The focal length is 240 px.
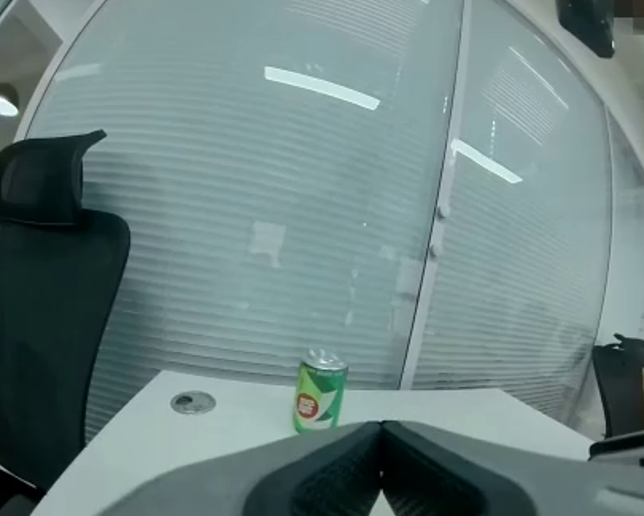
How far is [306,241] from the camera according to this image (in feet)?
1.644

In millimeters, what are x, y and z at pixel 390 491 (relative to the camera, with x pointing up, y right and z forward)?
(-98, 23, 69)

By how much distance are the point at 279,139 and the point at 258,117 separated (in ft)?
0.226

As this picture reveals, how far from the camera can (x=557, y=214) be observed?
0.606 m

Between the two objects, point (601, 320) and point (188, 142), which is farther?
point (601, 320)

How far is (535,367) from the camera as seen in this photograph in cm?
57.0

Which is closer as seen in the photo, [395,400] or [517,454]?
[517,454]

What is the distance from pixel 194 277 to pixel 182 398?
230 mm

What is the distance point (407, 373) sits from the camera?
495 millimetres

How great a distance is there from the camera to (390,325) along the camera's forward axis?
513 millimetres

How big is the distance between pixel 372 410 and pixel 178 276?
448 mm

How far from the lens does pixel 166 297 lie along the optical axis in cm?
46.3

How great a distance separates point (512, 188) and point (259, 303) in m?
0.752

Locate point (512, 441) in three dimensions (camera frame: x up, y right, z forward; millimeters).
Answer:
(-302, 308, 239)

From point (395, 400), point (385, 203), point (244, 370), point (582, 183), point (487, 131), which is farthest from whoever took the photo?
point (582, 183)

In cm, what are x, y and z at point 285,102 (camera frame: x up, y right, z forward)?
(33.5, -9.0, 50.7)

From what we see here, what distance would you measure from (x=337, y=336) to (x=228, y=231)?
0.309 meters

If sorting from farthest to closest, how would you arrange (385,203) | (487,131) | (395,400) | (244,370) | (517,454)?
(487,131), (385,203), (244,370), (395,400), (517,454)

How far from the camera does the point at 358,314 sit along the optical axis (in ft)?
1.658

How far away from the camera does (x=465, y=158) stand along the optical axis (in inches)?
21.75

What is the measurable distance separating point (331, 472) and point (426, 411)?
415 millimetres

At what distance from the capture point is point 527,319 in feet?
1.862

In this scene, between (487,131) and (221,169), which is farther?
(487,131)
